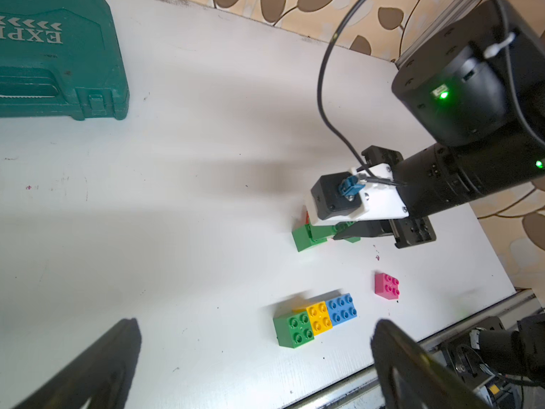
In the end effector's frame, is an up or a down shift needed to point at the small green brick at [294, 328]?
It's down in the gripper's frame.
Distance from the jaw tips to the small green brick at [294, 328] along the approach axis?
12.8 centimetres from the fingertips.
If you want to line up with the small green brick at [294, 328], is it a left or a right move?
For the small green brick at [294, 328], it's right.
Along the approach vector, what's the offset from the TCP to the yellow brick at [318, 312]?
Looks like 14.7 centimetres.
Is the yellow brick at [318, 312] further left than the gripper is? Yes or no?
No.
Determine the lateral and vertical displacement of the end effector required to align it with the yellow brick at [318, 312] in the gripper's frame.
Go 7.9 centimetres to the right and 17.2 centimetres down.
